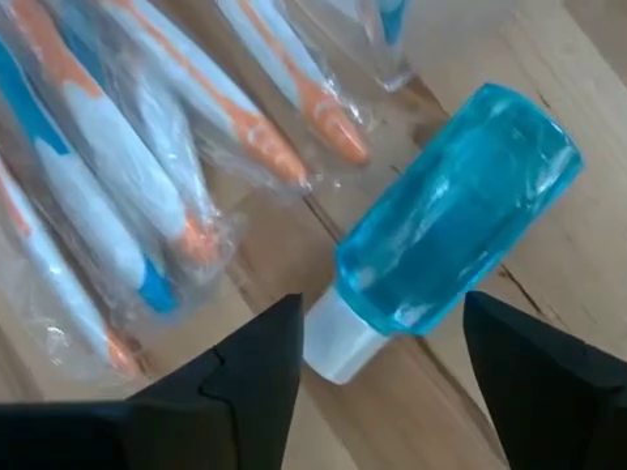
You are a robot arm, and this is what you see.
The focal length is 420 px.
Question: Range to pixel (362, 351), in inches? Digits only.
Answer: 4.5

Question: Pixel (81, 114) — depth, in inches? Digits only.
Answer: 5.2

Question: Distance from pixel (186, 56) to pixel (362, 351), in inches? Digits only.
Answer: 3.9

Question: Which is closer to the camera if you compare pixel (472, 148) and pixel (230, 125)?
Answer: pixel (472, 148)

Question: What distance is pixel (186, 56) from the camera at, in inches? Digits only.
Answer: 5.0

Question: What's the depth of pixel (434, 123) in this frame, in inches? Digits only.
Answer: 4.7

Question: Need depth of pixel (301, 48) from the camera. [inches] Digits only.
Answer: 4.8

